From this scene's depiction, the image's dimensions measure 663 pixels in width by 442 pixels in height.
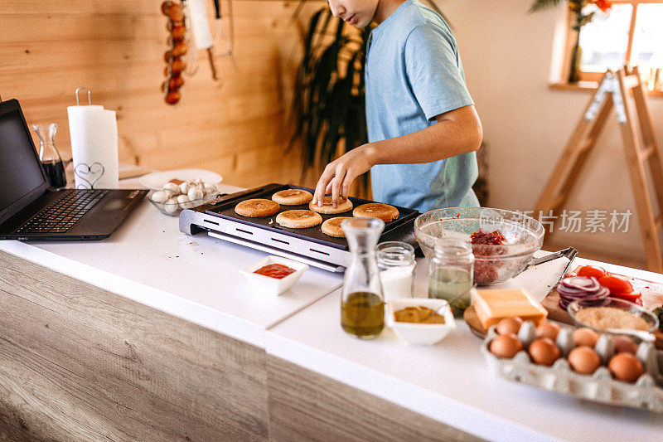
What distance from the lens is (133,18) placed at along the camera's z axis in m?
2.51

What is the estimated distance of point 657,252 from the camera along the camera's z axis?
3.04m

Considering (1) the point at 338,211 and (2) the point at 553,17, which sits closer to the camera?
(1) the point at 338,211

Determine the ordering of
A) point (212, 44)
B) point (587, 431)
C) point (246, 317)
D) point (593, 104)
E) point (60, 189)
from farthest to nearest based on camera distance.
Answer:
point (593, 104) → point (212, 44) → point (60, 189) → point (246, 317) → point (587, 431)

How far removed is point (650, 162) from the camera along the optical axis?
3.25 metres

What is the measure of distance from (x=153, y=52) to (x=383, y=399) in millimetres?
2290

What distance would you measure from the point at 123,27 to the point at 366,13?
1.38 m

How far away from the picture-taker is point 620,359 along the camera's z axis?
0.78 m

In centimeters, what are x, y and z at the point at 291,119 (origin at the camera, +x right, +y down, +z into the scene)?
(-26, -65, 354)

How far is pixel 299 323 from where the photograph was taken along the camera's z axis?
1026 millimetres

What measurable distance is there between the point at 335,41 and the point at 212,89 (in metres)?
0.79

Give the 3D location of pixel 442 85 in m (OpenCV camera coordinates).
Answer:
(0.29, -0.36, 1.44)

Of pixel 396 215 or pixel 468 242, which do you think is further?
pixel 396 215

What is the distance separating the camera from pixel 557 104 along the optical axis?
141 inches

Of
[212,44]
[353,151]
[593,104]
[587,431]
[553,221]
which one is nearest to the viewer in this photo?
[587,431]

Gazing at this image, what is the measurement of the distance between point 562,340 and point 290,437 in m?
0.53

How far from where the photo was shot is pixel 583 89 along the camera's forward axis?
11.3 feet

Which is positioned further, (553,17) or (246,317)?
(553,17)

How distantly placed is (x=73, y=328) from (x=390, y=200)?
40.5 inches

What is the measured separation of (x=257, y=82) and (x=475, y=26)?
1594mm

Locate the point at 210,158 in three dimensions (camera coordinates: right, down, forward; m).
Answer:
(-0.68, -0.35, 3.10)

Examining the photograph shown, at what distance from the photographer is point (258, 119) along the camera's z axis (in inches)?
132

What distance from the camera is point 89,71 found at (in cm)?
239
